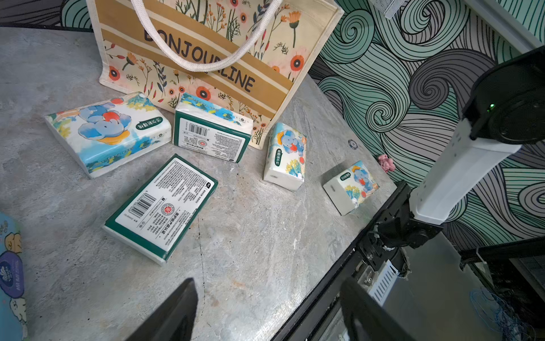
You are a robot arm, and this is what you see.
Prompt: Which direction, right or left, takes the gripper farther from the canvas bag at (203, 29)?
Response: Right

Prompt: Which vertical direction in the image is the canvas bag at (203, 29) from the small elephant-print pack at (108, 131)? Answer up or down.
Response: Up

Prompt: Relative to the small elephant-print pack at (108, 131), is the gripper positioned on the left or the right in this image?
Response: Right

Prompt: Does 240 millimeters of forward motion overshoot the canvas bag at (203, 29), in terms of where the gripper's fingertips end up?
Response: No

